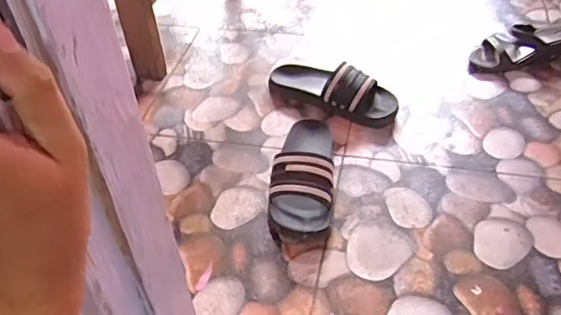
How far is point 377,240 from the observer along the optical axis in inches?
31.38

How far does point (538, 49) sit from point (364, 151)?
0.44 meters

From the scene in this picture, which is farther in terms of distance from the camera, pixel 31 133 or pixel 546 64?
pixel 546 64

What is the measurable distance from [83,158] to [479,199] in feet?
2.35

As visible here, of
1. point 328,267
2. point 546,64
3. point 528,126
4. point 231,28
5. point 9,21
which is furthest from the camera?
point 231,28

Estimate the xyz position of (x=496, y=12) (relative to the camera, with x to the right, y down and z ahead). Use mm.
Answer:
(511, -344, 1288)

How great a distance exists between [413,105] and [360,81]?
11.3 cm

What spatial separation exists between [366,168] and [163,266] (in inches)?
21.33

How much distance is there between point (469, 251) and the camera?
777 millimetres

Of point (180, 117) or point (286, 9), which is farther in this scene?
point (286, 9)

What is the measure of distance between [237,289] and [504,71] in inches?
28.54

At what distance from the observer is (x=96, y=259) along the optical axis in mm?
352

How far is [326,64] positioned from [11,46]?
94.1cm

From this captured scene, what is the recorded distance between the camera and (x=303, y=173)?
830 mm

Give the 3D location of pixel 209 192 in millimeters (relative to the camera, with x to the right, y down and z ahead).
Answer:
(-116, 57, 887)

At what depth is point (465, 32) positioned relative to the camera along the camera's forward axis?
4.006 feet

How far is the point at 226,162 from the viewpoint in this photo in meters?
0.95

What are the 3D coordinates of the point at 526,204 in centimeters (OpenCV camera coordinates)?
(37.8, 7.2, 83.5)

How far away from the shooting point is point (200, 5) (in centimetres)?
141.8

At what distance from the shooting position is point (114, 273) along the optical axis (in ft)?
1.21

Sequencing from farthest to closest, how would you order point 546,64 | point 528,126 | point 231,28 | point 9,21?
point 231,28 → point 546,64 → point 528,126 → point 9,21

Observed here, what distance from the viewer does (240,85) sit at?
1.10 m

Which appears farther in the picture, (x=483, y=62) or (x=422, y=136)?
(x=483, y=62)
